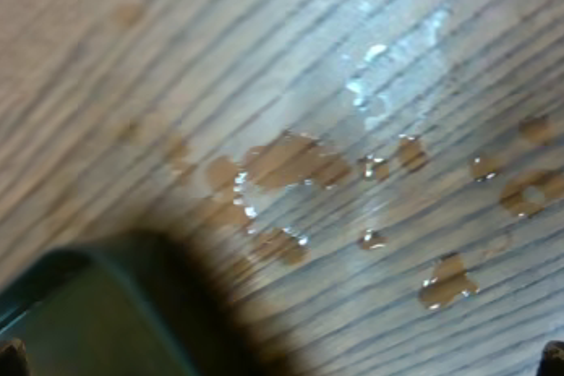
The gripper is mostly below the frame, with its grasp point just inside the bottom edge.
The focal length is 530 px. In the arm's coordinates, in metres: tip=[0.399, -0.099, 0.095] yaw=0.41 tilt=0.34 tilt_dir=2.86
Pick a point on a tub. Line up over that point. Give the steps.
Tub: at (99, 333)
Where the gripper would land: (355, 215)
Offset right in the image ~ -0.110 m
Offset up in the image ~ -0.062 m
Image right, in the arm's axes = (cos(yaw), sin(yaw)) = (cos(0.41), sin(0.41)) = (0.917, 0.399)
Image up, in the arm's axes = (-sin(yaw), cos(yaw)) = (-0.399, 0.917)
Move = offset right * image right + offset up * image up = -0.110 * (0.917, 0.399) + (-0.062) * (-0.399, 0.917) = (-0.076, -0.101) m
Goal = tip + move = (0.399, -0.099) + (-0.076, -0.101) = (0.323, -0.200) m
Distance to move = sqrt((-0.076)**2 + (-0.101)**2) = 0.126 m
Already lined up (within 0.02 m)? 0.126 >= 0.02, so no
